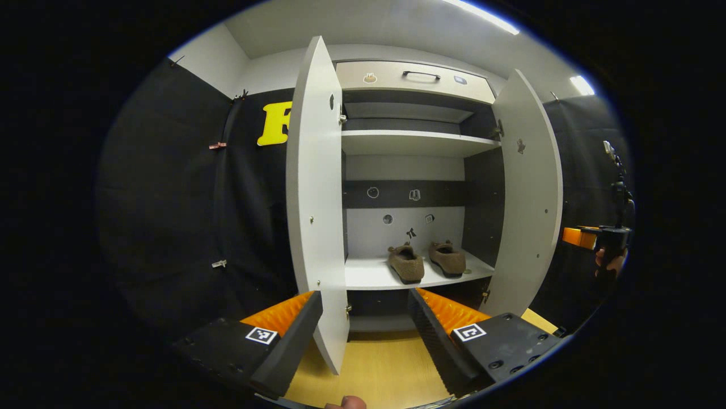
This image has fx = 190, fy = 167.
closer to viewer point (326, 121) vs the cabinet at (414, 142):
point (326, 121)
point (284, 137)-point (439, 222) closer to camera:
point (439, 222)
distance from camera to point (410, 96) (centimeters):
45.0
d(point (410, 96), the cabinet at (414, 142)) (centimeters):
17.2
